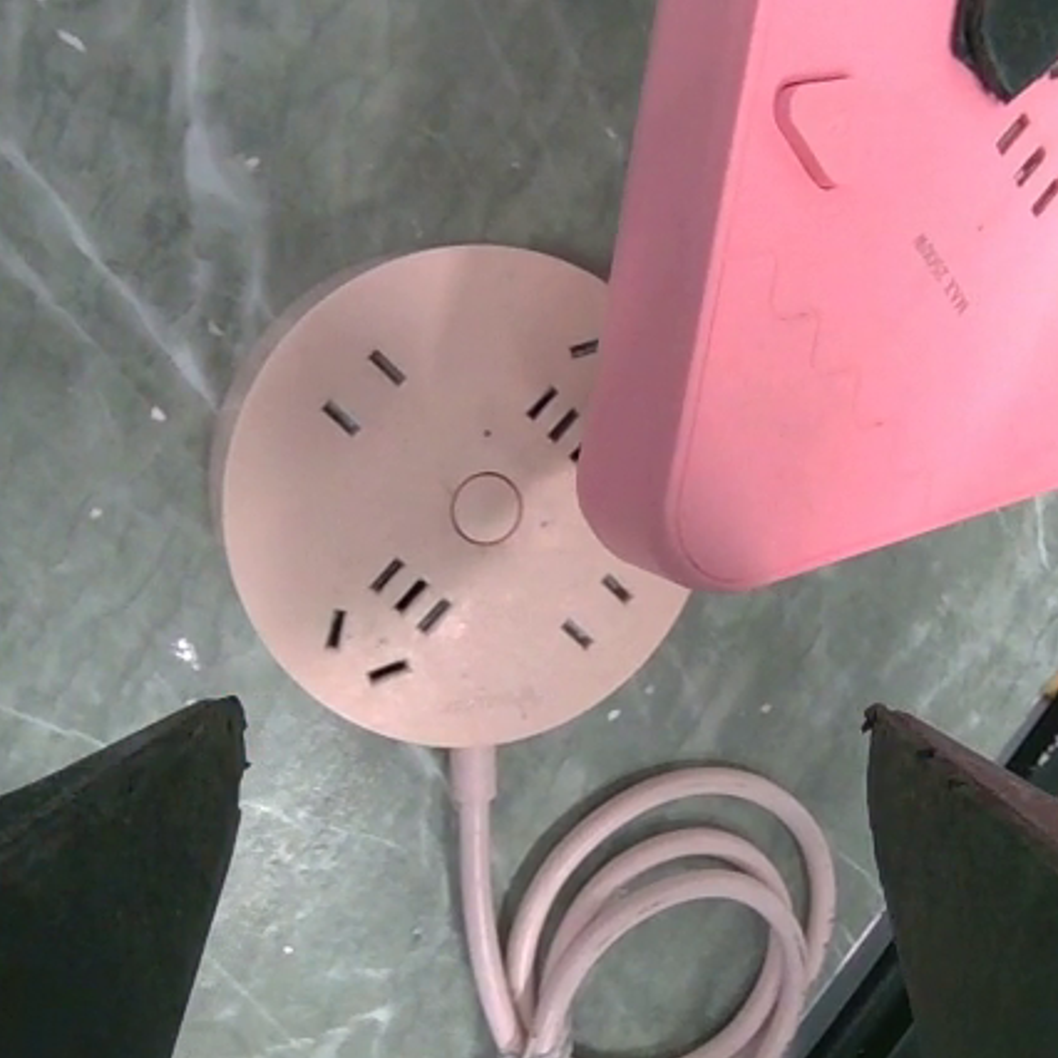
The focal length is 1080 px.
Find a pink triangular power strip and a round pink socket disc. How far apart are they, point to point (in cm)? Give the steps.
Pink triangular power strip: pixel (930, 324), depth ≈ 16.8 cm
Round pink socket disc: pixel (448, 609), depth ≈ 21.4 cm
Gap across the image ≈ 9.4 cm
Depth gap = 21.4 - 16.8 = 4.6 cm
Total distance = √(gap across the image² + depth gap²) = √(9.4² + 4.6²) = 10.5 cm
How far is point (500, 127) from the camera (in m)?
0.22
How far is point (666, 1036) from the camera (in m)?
0.30
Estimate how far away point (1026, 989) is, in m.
0.09
